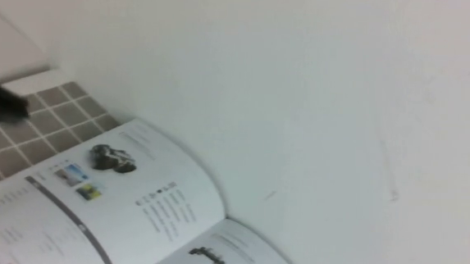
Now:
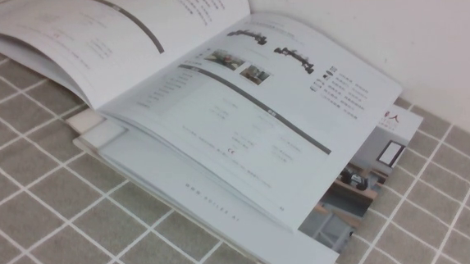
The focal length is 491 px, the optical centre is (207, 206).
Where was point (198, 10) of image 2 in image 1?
[164, 223]
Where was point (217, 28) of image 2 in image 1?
[181, 240]
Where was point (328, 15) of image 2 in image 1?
[289, 245]
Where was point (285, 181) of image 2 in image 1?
out of view
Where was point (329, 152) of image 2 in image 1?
out of view
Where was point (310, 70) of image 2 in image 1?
out of view
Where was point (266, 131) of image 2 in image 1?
out of view
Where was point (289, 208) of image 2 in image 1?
out of view
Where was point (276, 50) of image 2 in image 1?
out of view
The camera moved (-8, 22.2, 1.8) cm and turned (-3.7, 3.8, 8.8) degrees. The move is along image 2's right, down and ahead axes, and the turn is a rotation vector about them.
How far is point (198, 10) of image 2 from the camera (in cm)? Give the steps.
Match in image 1: (164, 223)
Lens distortion: small
Without the rotation = (164, 223) rotated by (3.7, -3.8, -8.8) degrees = (132, 200)
Parallax in y = 200 - 10 = 190 px
Pixels from centre = 200 - 206 = -6 px
Depth = (focal length · move down - pixels from centre · move ahead) / parallax = (491 · 22.2 - (-6) · 1.8) / 190 = (10900.2 - (-10.8)) / 190 = 10911 / 190 = 57.4 cm
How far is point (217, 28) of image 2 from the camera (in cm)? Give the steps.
Match in image 1: (181, 240)
Lens distortion: small
Without the rotation = (181, 240) rotated by (3.7, -3.8, -8.8) degrees = (152, 215)
Parallax in y = 215 - 28 = 187 px
Pixels from centre = 215 - 206 = 9 px
Depth = (focal length · move down - pixels from centre · move ahead) / parallax = (491 · 22.2 - 9 · 1.8) / 187 = (10900.2 - 16.2) / 187 = 10884 / 187 = 58.2 cm
